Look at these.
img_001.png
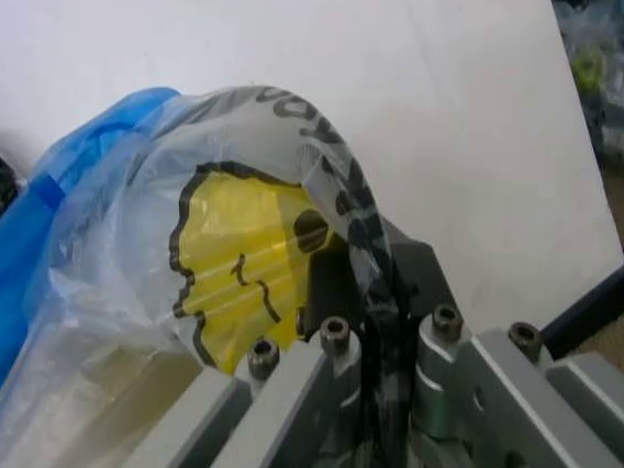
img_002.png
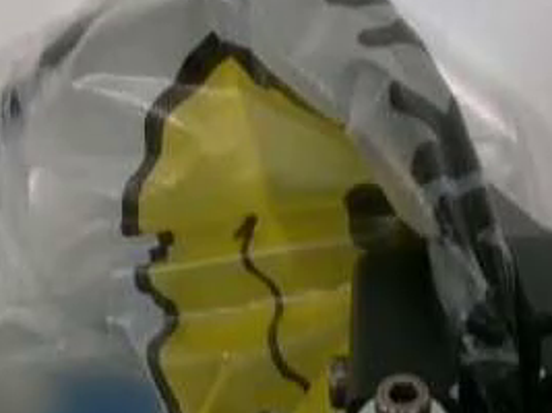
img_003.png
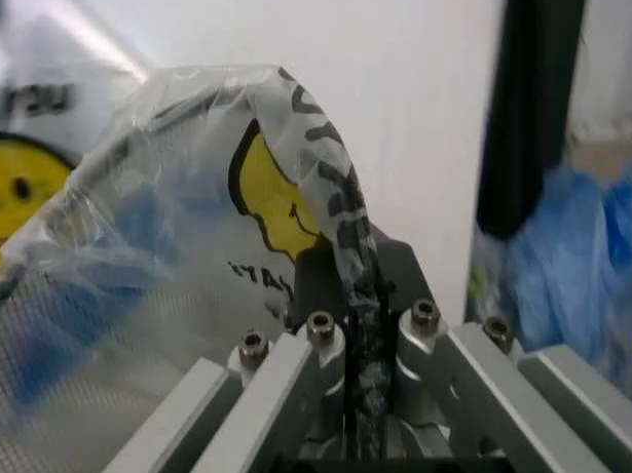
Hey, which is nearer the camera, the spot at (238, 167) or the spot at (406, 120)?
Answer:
spot at (238, 167)
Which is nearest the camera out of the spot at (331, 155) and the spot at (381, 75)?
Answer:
spot at (331, 155)
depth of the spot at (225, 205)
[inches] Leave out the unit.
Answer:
5.4
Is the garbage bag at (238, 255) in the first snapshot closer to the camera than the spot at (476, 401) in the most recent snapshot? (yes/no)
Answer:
No
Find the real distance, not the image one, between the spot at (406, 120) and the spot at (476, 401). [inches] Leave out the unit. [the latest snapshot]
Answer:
12.7
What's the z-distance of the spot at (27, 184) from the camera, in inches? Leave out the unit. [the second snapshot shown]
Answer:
6.4
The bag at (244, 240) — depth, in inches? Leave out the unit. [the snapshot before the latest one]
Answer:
5.1
